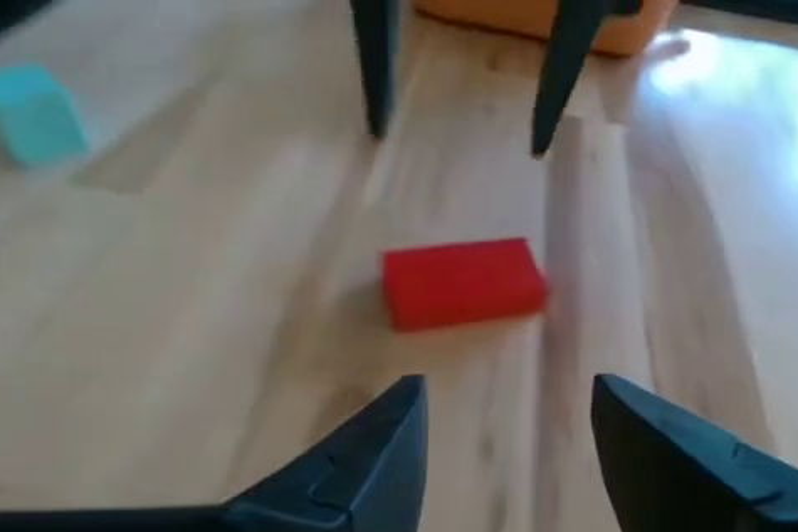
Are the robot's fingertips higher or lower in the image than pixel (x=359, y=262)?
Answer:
Lower
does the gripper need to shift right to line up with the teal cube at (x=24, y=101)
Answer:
Nope
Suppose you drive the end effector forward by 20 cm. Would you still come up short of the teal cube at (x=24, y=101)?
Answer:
Nope
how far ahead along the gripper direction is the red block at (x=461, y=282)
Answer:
4.1 in
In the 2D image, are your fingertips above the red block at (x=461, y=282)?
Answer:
Nope
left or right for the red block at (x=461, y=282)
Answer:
Left
